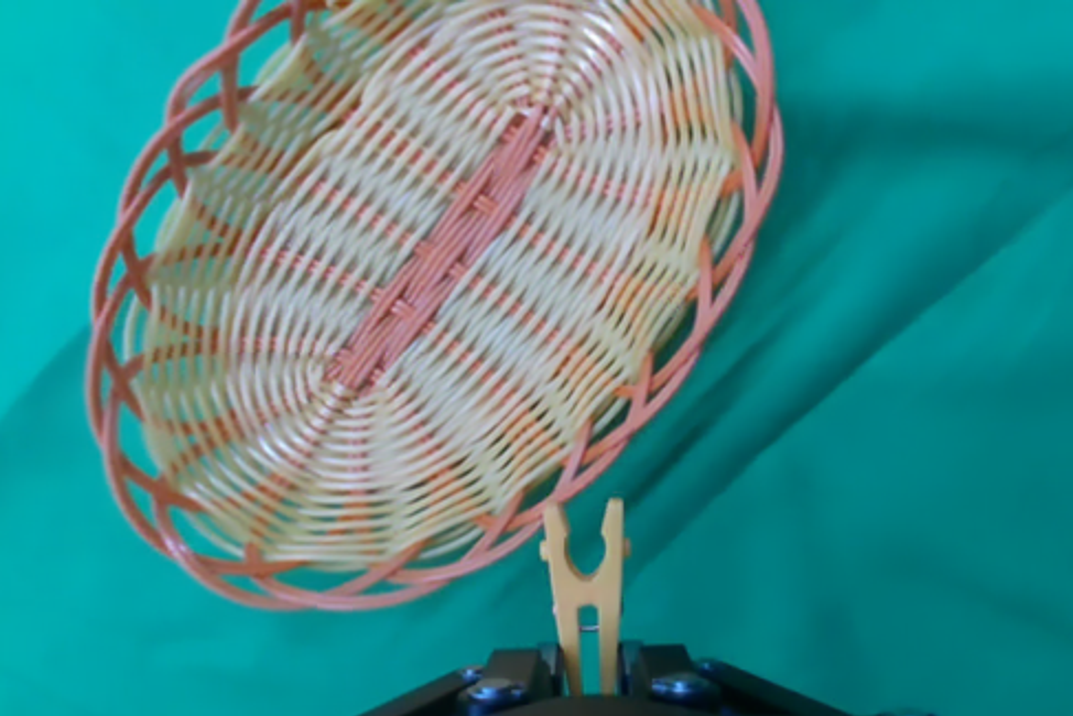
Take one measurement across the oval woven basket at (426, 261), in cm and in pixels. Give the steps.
Real span: about 16.8 cm
Edges: (93, 305), (728, 305)
Apparent span = 728 - 93 = 635 px
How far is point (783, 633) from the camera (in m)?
0.316
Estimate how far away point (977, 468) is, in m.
0.305
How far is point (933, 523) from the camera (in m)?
0.308
